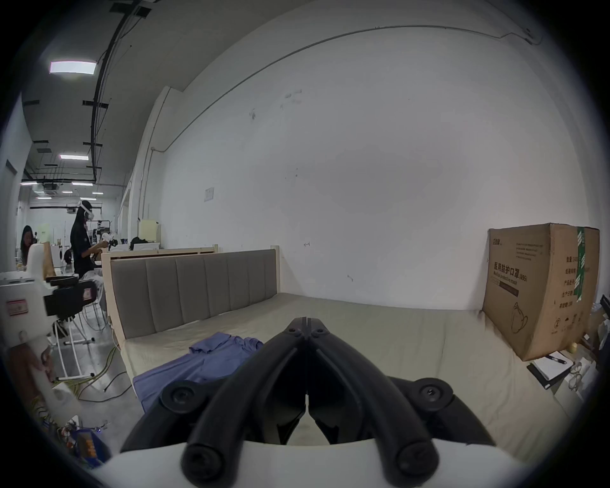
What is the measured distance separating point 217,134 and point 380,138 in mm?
2050

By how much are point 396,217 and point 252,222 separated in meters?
1.178

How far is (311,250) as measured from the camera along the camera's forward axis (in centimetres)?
130.1

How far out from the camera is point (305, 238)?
1.320 m

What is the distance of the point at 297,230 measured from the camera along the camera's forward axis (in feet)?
4.440

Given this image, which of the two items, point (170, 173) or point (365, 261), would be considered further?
point (170, 173)

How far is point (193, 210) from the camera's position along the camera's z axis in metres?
2.174

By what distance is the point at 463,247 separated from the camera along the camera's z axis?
799mm

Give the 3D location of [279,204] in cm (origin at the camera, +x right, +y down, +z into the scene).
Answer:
(-20.8, -32.7, 143.3)

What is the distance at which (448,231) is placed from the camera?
2.780ft

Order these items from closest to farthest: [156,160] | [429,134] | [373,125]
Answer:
1. [429,134]
2. [373,125]
3. [156,160]

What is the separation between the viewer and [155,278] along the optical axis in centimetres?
63.8

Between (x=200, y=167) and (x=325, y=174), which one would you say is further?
(x=200, y=167)

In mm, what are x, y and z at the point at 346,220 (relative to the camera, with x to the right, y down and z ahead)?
(273, -162, 1166)

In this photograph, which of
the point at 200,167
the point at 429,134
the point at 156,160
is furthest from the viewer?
the point at 156,160

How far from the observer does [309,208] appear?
4.255ft

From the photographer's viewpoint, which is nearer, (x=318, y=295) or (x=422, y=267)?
(x=422, y=267)

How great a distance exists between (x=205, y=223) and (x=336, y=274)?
171.1 cm

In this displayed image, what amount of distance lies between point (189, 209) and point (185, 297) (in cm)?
197.8

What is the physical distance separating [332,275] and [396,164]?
86.0cm

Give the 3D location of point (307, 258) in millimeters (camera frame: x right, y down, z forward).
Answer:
(22, 105, 1319)

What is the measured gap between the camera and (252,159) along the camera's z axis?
158.5 centimetres

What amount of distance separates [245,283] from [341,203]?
0.824 metres
